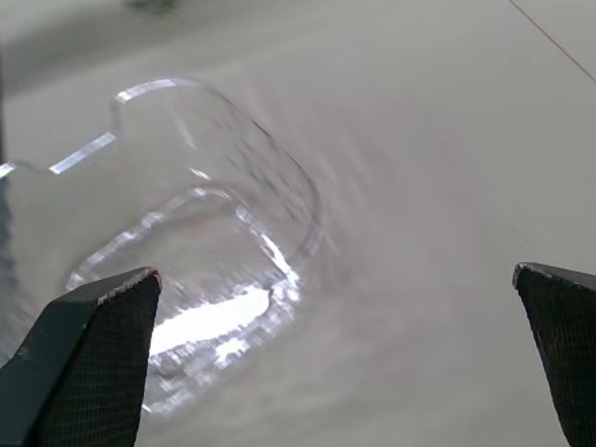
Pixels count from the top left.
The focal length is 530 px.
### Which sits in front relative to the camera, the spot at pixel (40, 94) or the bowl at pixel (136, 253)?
bowl at pixel (136, 253)

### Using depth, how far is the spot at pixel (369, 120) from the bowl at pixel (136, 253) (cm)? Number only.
17.4

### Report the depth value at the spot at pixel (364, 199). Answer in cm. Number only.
31.9

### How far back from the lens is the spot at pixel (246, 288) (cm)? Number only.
29.9

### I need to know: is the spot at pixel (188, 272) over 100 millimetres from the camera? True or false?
true

